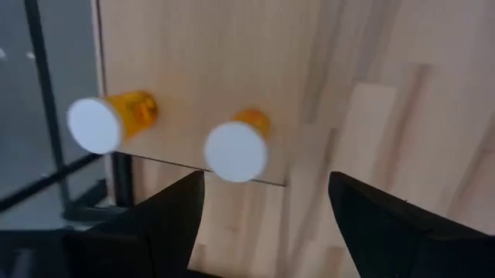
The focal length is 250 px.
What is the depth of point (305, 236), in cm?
32.6
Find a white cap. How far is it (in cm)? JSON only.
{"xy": [236, 150], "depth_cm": 17.3}
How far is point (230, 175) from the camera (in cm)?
17.9
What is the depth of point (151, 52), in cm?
23.0
